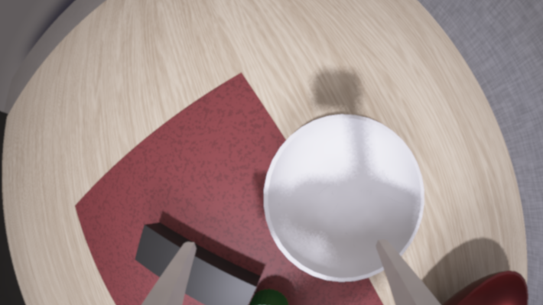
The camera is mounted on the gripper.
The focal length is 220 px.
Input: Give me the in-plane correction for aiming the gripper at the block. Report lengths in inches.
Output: left by 2.4 in, down by 2.7 in
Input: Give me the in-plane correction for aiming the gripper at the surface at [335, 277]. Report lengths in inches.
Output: right by 1.5 in, down by 2.4 in
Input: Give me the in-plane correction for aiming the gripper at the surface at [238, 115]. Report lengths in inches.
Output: left by 1.5 in, up by 1.2 in
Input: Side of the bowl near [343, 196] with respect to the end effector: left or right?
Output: right
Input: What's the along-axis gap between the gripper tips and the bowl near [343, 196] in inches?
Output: 3.0 in
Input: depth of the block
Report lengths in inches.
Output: 6.0 in
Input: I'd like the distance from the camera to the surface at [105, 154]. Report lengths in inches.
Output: 7.8 in
